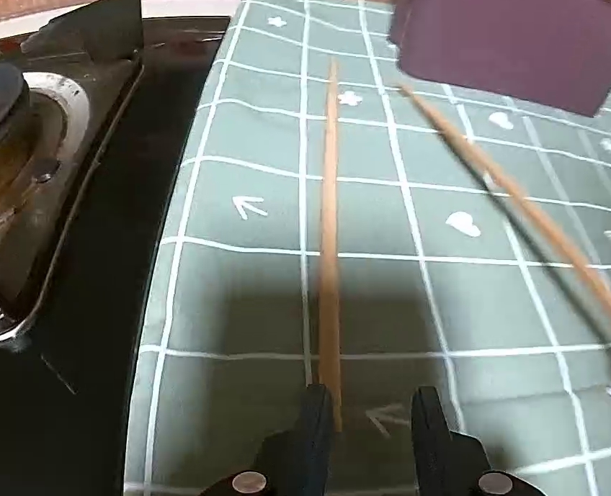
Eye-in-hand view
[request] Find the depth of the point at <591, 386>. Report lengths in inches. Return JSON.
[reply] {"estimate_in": 5.7}
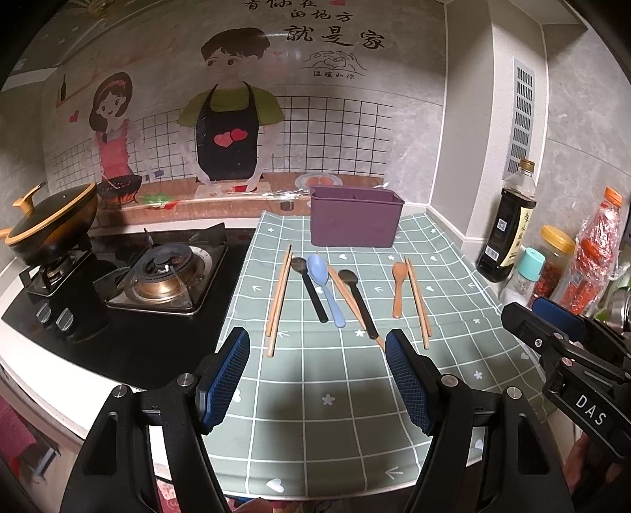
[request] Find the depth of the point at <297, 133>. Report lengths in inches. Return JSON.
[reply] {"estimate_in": 20.1}
